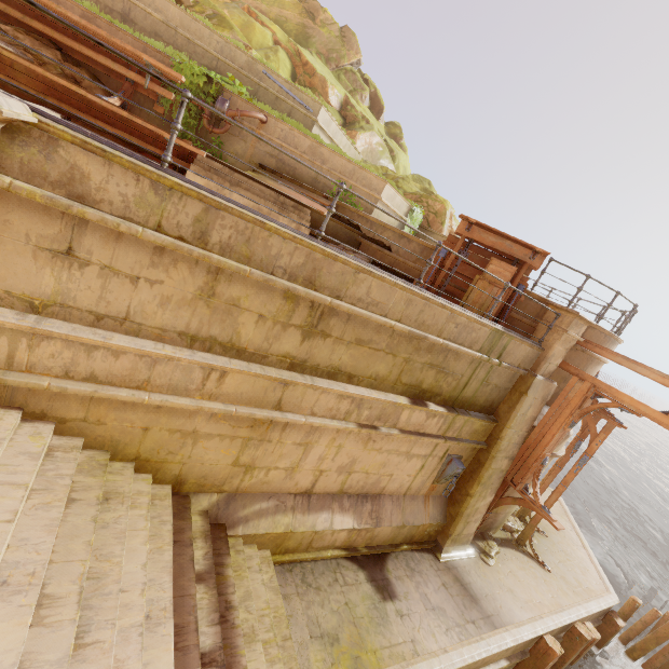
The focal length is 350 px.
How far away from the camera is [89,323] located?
432cm

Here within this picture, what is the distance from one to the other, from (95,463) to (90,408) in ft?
2.53

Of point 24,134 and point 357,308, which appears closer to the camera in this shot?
point 24,134

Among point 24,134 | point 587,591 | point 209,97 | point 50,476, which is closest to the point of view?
point 24,134

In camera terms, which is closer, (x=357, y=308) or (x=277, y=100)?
(x=357, y=308)

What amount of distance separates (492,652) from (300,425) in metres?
6.42

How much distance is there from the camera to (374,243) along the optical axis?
9.99 m

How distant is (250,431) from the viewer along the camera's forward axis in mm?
5825

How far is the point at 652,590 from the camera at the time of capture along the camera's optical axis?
56.8 ft

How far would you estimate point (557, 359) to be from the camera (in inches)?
340

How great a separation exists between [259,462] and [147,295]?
3483 millimetres

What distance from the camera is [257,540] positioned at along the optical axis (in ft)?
21.3

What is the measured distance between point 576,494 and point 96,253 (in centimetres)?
3083

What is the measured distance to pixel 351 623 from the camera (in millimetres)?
6500

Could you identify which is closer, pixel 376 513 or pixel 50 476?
pixel 50 476

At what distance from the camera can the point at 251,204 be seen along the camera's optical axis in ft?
26.3

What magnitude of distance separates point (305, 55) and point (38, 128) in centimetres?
1935

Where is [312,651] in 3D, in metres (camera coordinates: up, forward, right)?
(-5.26, 5.79, -0.37)

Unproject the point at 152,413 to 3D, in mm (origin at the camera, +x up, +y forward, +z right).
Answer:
(-1141, 4984, -2622)

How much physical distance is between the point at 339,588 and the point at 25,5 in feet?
51.1

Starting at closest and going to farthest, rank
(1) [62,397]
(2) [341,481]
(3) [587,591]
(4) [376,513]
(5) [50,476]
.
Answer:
(5) [50,476], (1) [62,397], (2) [341,481], (4) [376,513], (3) [587,591]

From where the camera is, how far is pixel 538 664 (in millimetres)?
8288

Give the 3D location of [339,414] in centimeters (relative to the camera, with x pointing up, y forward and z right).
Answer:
(-150, 648, 9)
